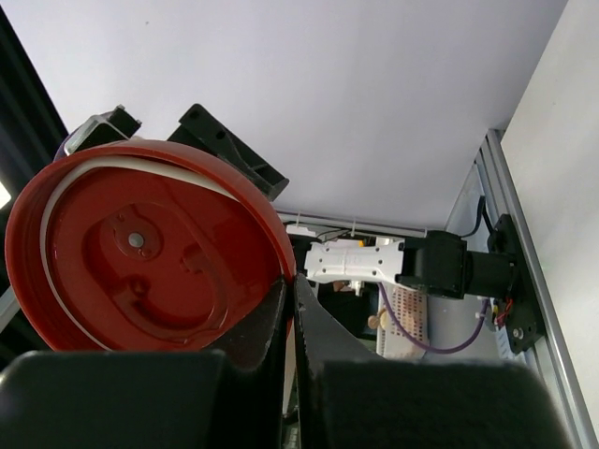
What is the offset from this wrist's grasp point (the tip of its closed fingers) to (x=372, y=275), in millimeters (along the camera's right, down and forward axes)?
(112, 51, 401)

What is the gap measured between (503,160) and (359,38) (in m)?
0.309

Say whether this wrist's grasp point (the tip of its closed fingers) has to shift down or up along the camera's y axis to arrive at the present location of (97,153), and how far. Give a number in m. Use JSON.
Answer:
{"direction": "up", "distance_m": 0.046}

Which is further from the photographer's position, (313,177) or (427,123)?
(313,177)

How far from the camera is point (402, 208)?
85.5cm

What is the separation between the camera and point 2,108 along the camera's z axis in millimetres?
1719

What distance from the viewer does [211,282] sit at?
154 mm

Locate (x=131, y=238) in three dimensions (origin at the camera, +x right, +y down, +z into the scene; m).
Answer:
(-0.070, 0.005, 0.152)

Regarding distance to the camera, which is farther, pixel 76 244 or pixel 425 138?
pixel 425 138

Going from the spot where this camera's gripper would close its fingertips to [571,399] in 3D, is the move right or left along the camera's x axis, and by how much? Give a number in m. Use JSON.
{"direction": "right", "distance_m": 0.273}

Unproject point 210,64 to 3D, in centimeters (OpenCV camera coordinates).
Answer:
(-16.5, -30.2, 67.3)

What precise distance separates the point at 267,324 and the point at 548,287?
450mm

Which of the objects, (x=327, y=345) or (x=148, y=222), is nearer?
(x=327, y=345)

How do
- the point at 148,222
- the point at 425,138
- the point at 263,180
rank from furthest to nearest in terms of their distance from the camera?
the point at 425,138, the point at 263,180, the point at 148,222

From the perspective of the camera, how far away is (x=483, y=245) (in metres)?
0.621

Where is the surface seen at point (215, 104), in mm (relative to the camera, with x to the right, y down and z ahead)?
(-168, -248, 735)

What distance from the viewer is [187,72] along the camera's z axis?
2.276 feet

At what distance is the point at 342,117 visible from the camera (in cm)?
71.0

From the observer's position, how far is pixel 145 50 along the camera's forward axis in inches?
26.56

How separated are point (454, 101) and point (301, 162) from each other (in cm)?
32.4

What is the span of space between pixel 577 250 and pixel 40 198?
1.513 ft

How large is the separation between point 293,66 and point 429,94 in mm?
246

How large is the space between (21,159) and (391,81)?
1.995 meters

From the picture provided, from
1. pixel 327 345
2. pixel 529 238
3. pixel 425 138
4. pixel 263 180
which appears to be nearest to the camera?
pixel 327 345

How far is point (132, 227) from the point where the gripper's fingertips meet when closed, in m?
0.068

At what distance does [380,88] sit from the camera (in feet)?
2.149

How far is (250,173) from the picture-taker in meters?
0.249
